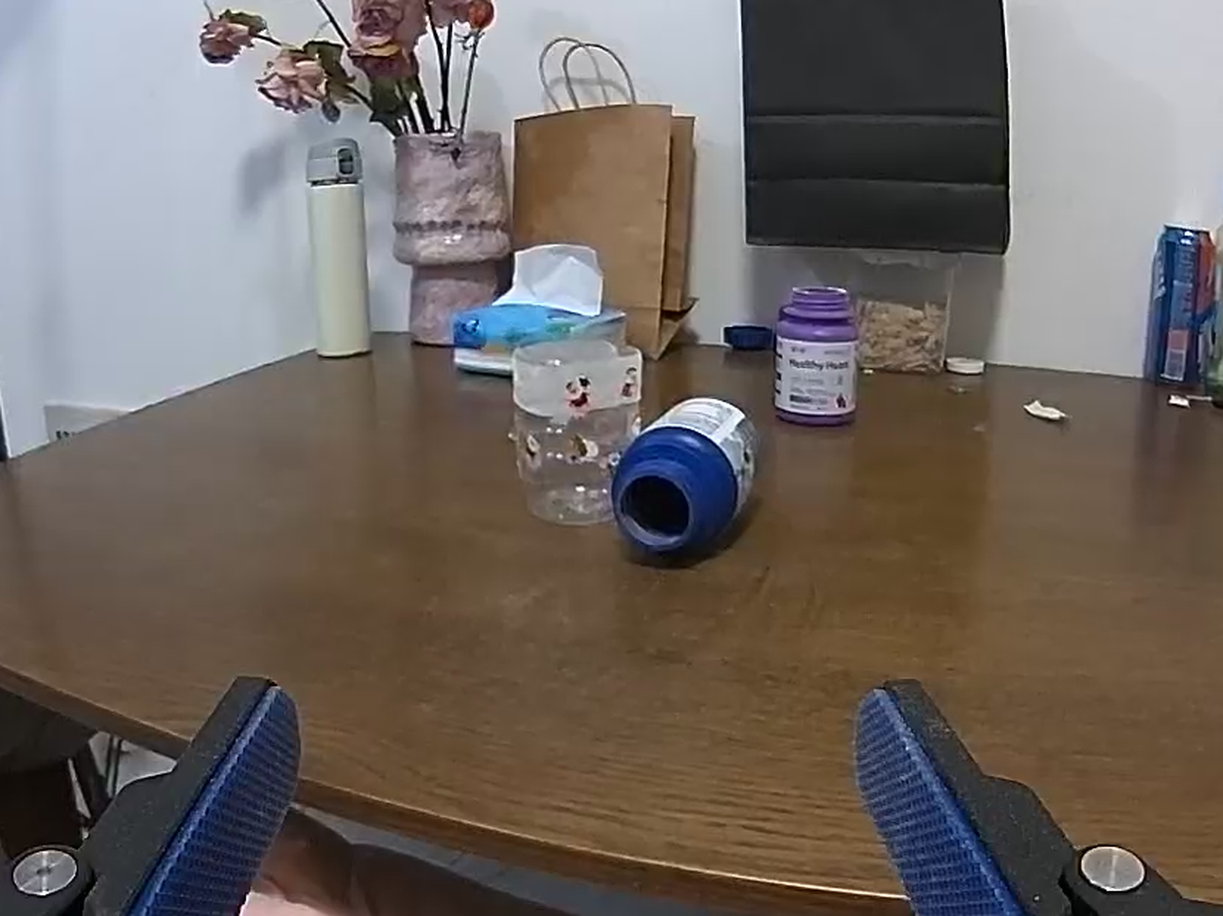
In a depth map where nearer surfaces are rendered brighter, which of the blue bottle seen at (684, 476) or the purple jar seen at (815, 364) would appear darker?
the purple jar
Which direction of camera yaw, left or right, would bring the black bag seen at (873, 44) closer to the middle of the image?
right
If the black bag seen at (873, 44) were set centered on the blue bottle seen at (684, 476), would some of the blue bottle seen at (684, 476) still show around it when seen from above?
no
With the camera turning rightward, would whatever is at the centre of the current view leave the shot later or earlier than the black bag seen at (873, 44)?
earlier
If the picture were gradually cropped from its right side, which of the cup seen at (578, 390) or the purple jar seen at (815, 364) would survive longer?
the cup
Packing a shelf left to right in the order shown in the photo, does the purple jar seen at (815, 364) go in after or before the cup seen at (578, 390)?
after
